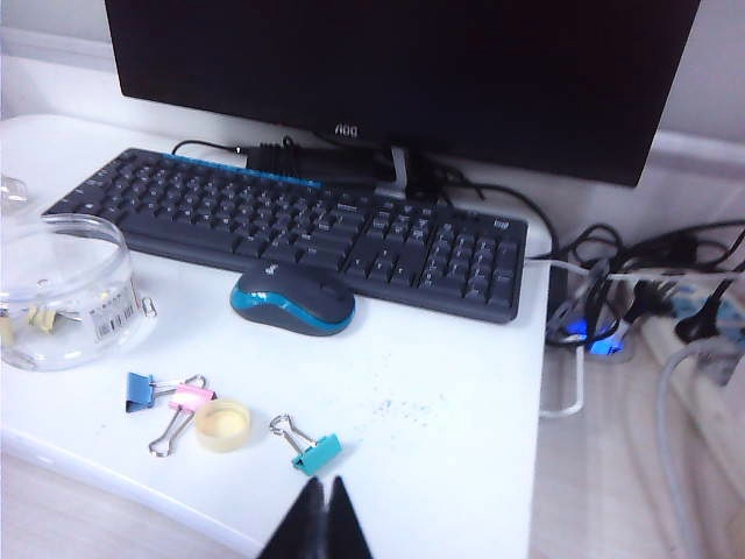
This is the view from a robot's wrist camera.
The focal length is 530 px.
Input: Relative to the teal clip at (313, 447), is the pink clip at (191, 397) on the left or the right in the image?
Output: left
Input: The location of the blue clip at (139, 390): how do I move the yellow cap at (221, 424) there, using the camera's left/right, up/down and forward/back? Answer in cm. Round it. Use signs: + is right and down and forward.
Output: (-6, -2, 2)
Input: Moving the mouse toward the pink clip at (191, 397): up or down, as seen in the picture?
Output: down
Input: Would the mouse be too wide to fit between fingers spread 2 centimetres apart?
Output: Yes
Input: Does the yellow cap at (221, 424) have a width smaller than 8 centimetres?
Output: Yes
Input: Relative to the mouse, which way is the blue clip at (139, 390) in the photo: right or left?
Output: left
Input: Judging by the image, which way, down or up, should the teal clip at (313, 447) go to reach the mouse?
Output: up
